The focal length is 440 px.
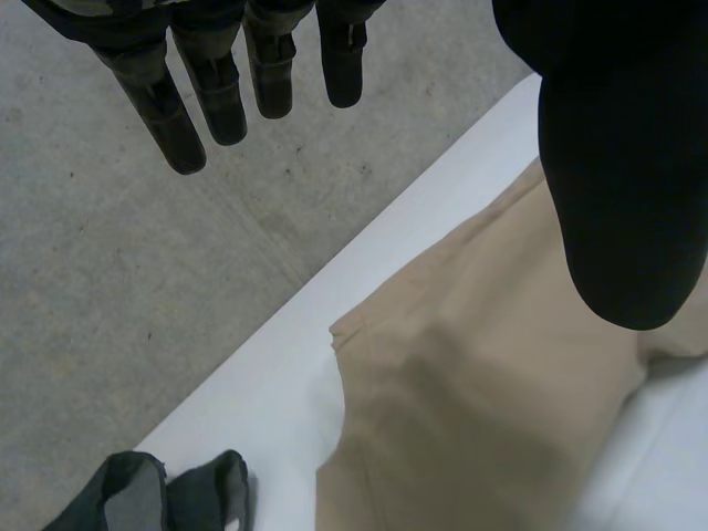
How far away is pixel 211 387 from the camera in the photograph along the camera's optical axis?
58.4cm

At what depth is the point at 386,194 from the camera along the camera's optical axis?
0.758 metres

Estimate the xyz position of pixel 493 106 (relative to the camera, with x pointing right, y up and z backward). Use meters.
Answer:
(0.274, 0.322, -0.855)

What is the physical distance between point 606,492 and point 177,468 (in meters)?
0.416

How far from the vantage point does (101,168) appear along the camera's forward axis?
0.557 metres

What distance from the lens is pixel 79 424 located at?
0.557 metres

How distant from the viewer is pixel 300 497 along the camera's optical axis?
30.5 cm

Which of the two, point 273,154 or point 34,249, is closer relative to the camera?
point 34,249

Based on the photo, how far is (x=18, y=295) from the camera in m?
0.522

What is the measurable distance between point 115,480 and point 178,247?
12.56 inches

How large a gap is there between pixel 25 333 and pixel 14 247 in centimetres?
10.6

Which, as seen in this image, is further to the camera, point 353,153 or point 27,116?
point 353,153

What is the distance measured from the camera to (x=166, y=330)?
0.602 meters

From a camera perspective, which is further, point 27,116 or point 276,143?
point 276,143

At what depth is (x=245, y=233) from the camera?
0.647 m

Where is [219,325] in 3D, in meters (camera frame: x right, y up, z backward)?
(-0.198, -0.083, -0.635)

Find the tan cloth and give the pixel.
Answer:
(476,410)

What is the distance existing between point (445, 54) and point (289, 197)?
0.416 m
